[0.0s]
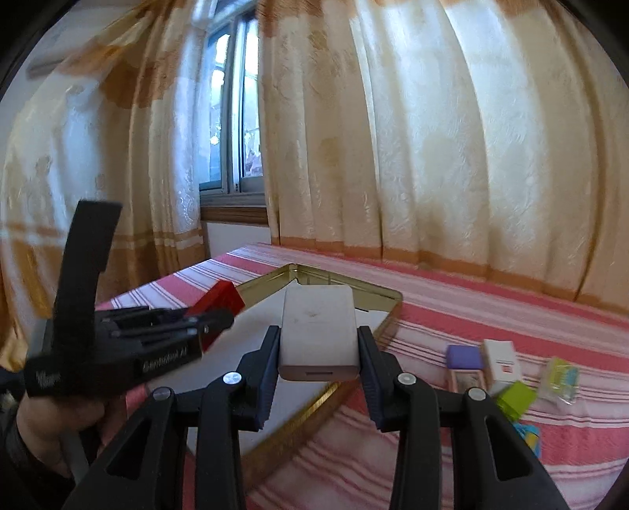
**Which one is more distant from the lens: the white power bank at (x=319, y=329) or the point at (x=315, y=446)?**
The point at (x=315, y=446).

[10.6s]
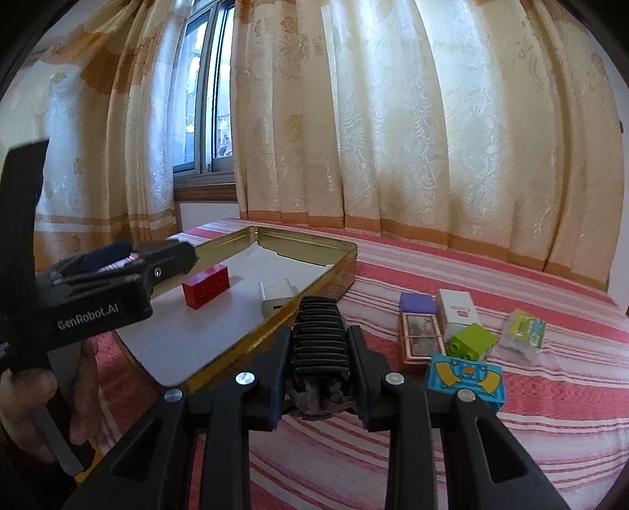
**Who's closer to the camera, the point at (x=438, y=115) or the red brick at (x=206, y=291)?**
The red brick at (x=206, y=291).

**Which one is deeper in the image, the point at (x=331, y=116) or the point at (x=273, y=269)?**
The point at (x=331, y=116).

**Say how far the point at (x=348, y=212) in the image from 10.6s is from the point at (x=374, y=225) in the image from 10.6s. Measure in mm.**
Roughly 67 millimetres.

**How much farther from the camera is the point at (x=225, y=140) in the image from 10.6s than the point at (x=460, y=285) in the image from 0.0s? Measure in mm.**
425 millimetres.

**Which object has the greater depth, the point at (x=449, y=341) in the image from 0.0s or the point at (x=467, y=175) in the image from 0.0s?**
The point at (x=467, y=175) in the image from 0.0s.

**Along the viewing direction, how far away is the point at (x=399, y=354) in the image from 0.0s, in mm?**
Roughly 265 millimetres.

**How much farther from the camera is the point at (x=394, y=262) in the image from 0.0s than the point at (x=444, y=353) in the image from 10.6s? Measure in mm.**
356 millimetres.

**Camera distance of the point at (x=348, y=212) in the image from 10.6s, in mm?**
Roughly 554 millimetres.

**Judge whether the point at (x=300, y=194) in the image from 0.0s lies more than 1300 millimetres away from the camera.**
No.

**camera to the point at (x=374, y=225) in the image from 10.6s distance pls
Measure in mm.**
Roughly 539 millimetres.

